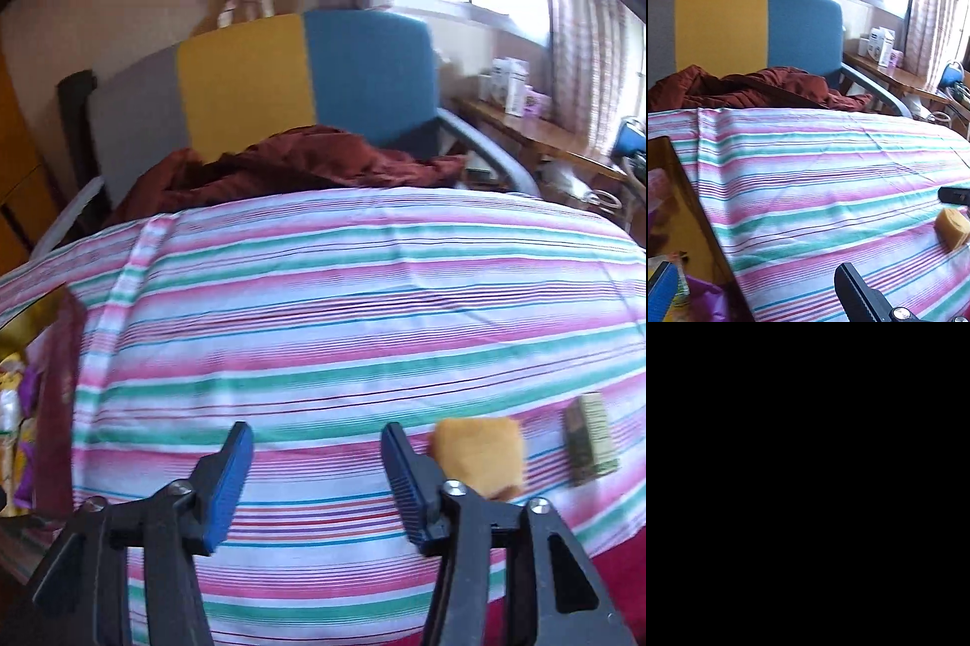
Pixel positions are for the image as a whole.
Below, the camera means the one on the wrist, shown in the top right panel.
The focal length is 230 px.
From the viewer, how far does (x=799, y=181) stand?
331 mm

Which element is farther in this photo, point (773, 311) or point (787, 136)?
point (787, 136)

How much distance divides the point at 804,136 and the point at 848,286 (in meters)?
0.36

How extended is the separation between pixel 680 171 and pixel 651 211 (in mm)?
58

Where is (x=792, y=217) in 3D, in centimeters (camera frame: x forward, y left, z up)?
(27.4, 1.9, -6.8)

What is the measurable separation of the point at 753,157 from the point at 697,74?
377 mm

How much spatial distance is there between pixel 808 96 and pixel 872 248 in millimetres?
471

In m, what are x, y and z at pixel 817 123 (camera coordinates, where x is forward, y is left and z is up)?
(0.489, -0.020, 0.078)

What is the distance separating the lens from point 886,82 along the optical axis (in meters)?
1.08

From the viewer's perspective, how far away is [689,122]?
39.6cm

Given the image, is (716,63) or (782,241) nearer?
(782,241)

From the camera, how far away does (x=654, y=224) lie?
214mm

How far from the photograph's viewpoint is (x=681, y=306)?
0.14 meters

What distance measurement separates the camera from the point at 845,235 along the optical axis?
271mm

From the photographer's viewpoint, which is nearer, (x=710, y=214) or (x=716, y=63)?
(x=710, y=214)

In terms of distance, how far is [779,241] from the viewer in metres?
0.24

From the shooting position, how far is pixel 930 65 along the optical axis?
1.37 m

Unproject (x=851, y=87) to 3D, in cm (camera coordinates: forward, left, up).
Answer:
(143.6, -28.7, 47.1)

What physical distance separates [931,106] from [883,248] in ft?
4.39

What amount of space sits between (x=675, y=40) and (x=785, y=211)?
854 mm

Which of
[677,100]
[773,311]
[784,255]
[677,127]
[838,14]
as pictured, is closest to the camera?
[773,311]

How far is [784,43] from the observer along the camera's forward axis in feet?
3.01

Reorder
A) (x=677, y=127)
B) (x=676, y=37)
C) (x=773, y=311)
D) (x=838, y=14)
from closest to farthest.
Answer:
1. (x=773, y=311)
2. (x=677, y=127)
3. (x=676, y=37)
4. (x=838, y=14)
